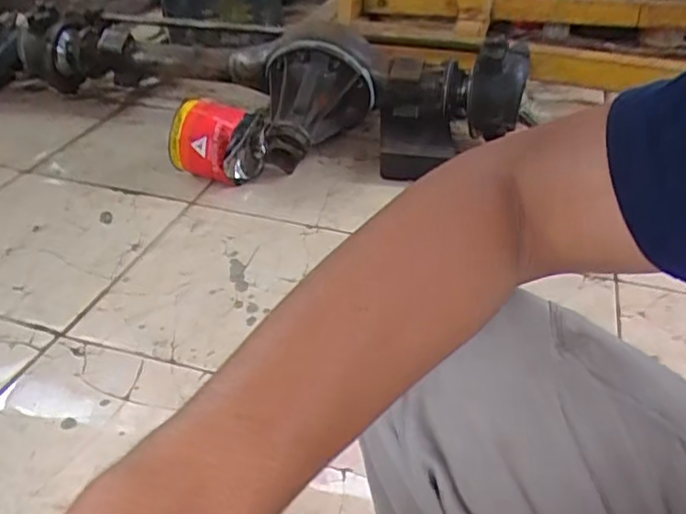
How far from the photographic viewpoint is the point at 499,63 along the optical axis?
3.776 ft

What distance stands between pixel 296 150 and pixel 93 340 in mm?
537

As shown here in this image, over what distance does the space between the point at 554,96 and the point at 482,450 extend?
1.38 meters

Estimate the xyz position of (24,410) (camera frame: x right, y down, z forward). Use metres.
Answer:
(-0.417, 0.201, 0.834)

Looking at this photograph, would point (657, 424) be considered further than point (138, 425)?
No

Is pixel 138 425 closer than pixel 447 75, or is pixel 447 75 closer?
pixel 138 425

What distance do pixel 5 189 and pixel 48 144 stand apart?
0.538 feet

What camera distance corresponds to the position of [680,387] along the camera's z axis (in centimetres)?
32.9

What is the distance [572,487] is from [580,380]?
0.174 ft

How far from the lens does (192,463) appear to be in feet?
0.65

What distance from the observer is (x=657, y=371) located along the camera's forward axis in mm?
330

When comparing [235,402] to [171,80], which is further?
[171,80]

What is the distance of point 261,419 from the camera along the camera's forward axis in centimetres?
21.1

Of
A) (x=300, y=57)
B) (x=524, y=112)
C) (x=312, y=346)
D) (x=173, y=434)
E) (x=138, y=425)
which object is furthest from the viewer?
(x=524, y=112)

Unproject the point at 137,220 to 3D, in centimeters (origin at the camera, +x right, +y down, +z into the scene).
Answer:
(-37.2, -6.6, 115.2)

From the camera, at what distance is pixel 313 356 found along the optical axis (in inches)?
9.05

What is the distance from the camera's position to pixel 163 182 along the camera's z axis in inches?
50.14

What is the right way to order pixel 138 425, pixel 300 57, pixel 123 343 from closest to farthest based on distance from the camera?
pixel 138 425 → pixel 123 343 → pixel 300 57

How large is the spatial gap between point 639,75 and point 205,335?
1.15 metres

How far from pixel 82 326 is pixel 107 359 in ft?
0.28

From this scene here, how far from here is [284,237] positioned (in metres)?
1.16

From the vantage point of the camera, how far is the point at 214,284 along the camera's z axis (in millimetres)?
1046

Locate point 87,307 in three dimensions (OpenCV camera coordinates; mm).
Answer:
(-396, 77, 987)
